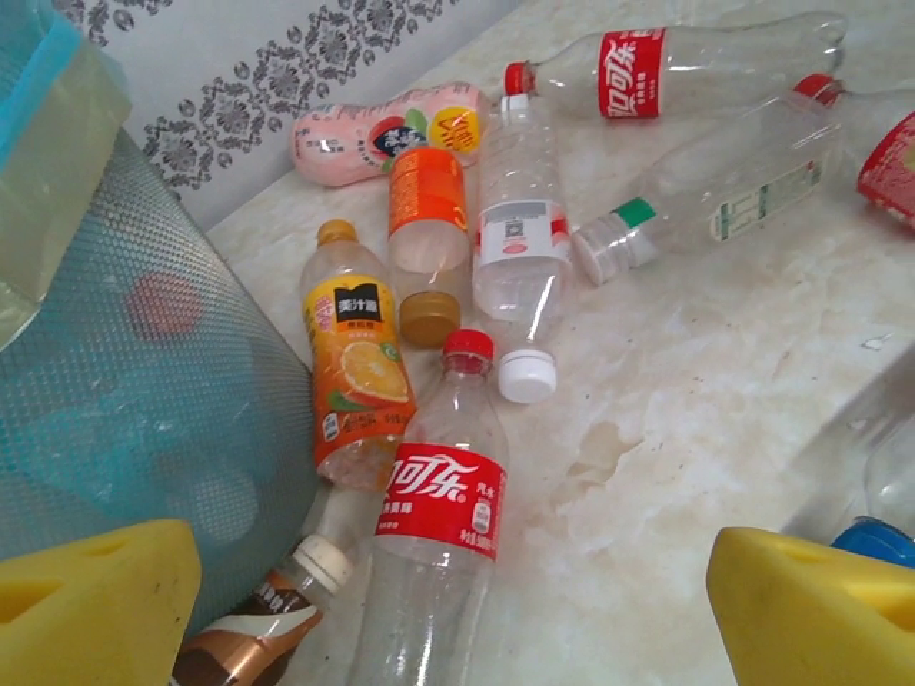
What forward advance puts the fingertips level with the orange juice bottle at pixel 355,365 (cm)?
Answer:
21.4 centimeters
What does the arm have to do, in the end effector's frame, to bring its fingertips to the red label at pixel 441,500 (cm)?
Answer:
left: 0.5 centimeters, down: 10.5 centimeters, forward: 13.2 centimeters
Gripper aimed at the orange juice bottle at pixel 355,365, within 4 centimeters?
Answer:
no
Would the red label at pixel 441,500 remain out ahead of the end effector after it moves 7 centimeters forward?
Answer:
yes
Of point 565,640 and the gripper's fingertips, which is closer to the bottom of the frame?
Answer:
point 565,640
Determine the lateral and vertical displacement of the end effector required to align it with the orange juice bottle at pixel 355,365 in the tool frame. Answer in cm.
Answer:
left: 5.5 centimeters, down: 7.8 centimeters
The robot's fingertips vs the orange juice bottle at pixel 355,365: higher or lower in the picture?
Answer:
lower
